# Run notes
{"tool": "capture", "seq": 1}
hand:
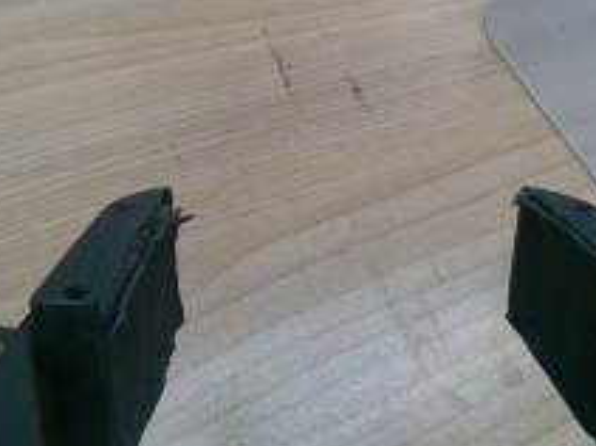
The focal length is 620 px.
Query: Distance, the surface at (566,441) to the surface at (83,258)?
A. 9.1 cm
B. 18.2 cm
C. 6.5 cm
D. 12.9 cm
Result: D
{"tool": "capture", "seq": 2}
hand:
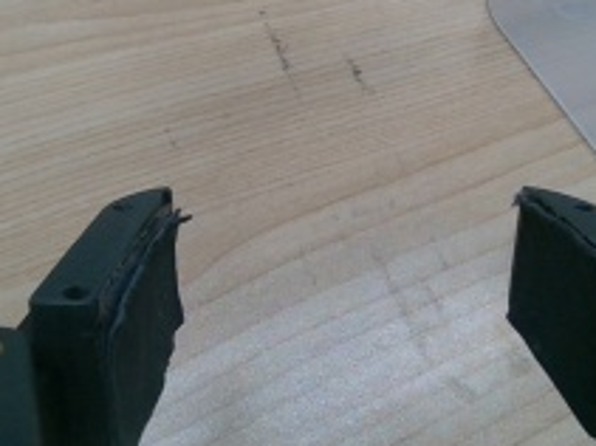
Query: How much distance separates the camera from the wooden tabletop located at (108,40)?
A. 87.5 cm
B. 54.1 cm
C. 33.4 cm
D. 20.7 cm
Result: D
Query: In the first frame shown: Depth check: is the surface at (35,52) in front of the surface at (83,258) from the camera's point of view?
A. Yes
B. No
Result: B
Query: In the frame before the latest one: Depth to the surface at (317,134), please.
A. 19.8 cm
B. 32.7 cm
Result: A
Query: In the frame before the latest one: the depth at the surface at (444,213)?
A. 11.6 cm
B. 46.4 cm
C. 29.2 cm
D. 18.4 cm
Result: D
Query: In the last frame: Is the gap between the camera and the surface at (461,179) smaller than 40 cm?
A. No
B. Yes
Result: B
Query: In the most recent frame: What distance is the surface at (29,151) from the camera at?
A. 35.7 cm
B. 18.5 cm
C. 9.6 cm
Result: B
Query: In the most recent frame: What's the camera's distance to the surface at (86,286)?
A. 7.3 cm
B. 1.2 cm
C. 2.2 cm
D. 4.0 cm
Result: A
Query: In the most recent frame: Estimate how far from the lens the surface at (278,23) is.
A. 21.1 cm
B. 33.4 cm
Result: A
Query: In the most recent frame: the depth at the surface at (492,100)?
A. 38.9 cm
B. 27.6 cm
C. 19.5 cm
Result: C
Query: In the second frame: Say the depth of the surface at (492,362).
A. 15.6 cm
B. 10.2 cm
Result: A
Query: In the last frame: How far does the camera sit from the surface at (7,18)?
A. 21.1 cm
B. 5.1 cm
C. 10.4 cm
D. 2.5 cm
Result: A
